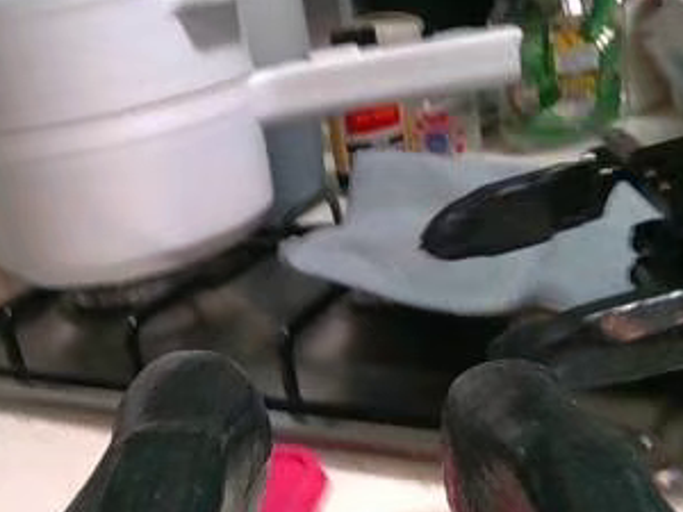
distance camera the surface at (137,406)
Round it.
roughly 8 cm

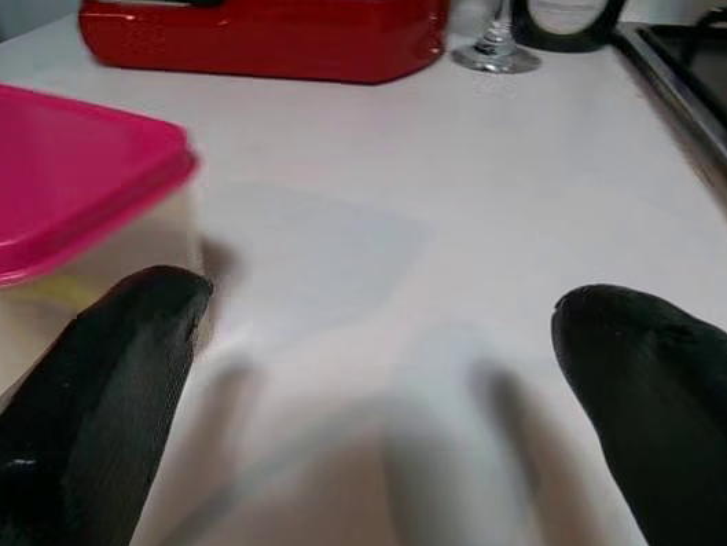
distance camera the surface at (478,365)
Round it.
roughly 17 cm

